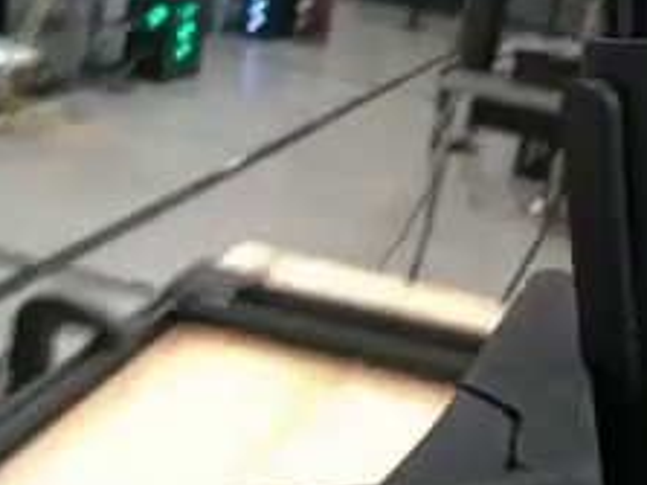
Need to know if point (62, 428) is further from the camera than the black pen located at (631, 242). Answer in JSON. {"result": true}
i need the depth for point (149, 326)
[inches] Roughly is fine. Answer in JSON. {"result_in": 28}
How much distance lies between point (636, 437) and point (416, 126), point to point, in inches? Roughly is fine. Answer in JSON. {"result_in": 199}
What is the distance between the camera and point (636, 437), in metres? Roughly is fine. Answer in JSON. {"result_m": 0.08}
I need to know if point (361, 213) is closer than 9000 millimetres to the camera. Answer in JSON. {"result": true}
